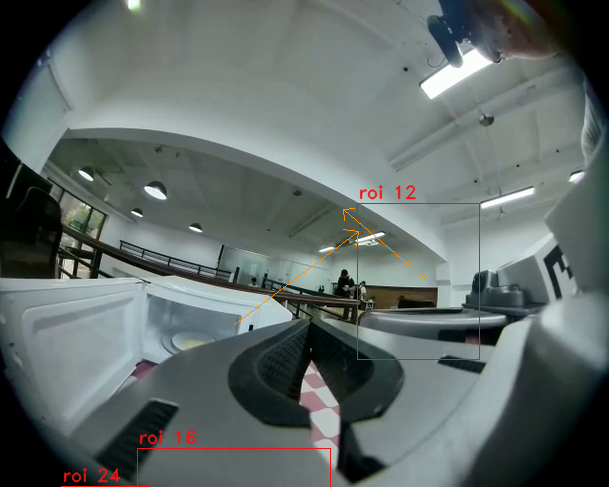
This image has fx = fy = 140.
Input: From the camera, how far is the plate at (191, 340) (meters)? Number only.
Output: 0.36
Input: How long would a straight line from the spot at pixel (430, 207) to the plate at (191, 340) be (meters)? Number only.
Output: 4.42
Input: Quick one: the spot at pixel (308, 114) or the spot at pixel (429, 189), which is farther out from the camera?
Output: spot at pixel (429, 189)
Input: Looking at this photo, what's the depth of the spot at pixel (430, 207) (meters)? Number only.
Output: 2.82
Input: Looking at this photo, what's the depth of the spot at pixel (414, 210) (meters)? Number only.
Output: 2.41
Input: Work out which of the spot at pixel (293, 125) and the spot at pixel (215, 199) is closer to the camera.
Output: spot at pixel (293, 125)
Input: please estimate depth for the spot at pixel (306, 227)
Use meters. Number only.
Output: 5.01
